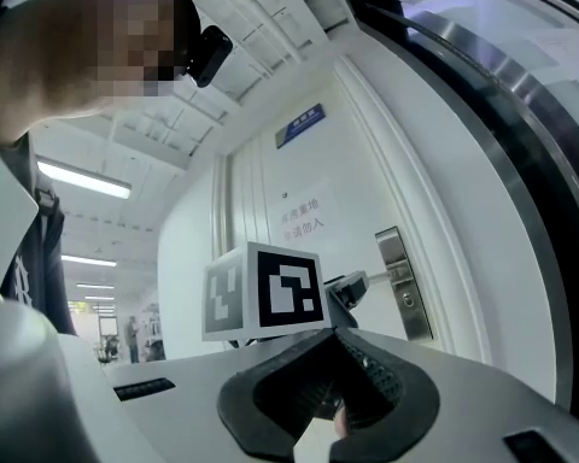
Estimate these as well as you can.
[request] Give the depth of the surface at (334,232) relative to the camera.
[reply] about 59.1 centimeters
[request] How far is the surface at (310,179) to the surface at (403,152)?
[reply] about 36.4 centimeters
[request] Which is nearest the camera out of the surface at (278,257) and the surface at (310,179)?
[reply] the surface at (278,257)
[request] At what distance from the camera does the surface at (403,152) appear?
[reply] about 43.3 centimeters
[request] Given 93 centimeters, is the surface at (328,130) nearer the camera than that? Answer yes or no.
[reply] yes
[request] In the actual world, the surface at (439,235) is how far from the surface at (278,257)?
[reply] about 41.2 centimeters
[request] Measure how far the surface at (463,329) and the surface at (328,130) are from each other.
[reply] about 81.9 centimeters
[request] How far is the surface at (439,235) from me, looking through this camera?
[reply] about 33.6 centimeters
